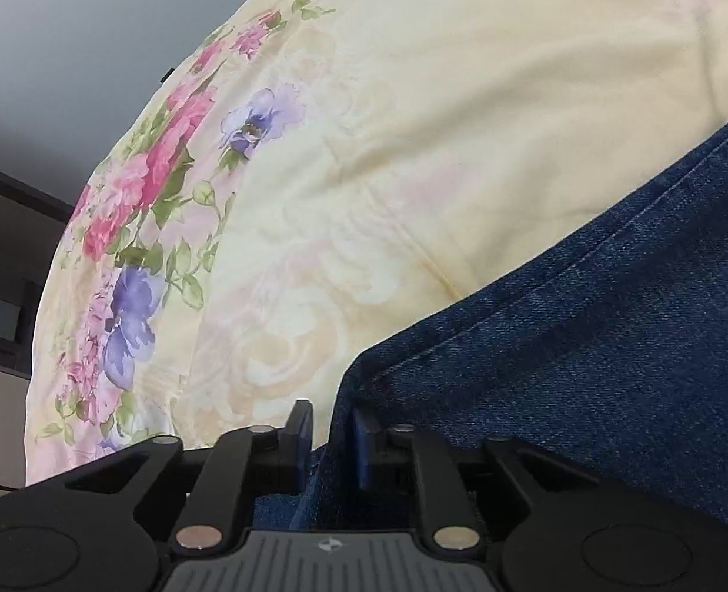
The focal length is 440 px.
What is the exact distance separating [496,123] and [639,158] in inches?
2.78

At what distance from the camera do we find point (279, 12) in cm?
37.5

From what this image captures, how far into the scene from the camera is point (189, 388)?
25.2 cm

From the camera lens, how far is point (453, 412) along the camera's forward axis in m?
0.15

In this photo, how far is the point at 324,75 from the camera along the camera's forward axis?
0.28 meters

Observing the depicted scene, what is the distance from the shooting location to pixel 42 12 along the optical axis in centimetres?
102.7

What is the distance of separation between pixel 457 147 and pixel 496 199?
0.04m

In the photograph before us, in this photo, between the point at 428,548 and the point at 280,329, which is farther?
the point at 280,329

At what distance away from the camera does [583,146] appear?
165 millimetres

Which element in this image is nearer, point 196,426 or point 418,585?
point 418,585

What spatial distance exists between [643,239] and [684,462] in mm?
71

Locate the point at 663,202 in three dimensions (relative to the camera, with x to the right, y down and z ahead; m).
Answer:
(0.101, -0.032, 0.120)

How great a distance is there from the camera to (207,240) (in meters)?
0.29

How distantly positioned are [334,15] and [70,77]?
1.66m

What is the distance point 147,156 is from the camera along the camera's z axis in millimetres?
443

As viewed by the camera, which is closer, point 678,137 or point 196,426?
point 678,137

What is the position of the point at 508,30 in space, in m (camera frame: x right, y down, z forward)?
(0.083, -0.148, 0.204)
